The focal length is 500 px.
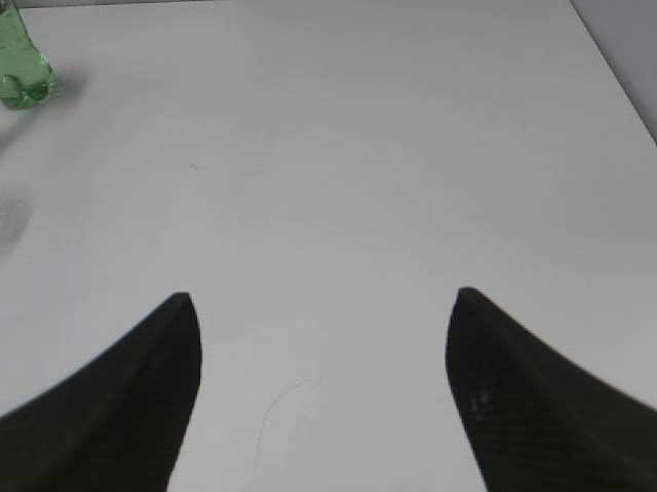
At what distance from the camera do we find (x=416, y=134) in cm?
39.9

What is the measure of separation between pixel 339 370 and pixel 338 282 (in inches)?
2.23

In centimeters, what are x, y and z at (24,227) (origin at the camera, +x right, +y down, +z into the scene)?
(-20.7, 0.0, 34.4)

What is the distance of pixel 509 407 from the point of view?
0.293 feet

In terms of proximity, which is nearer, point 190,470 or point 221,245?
point 190,470

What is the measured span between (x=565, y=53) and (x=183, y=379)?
47.6 cm

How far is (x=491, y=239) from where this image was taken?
32.4 cm

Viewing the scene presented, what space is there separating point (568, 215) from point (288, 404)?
0.714ft

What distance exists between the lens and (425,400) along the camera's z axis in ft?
0.838

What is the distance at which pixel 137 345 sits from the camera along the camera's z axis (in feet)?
0.299

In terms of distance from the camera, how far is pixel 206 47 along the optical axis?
0.499m

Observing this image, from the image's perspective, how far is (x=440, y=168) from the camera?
0.370 meters

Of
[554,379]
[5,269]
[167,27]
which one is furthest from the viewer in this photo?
[167,27]

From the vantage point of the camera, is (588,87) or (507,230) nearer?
(507,230)

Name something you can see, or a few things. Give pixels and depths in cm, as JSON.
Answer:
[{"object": "green bottle", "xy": [24, 72], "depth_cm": 43.1}]

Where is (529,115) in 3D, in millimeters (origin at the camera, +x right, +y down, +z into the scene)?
(160, -90, 409)

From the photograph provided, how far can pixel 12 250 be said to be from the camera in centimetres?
32.9

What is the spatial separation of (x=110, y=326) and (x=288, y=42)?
0.328 metres
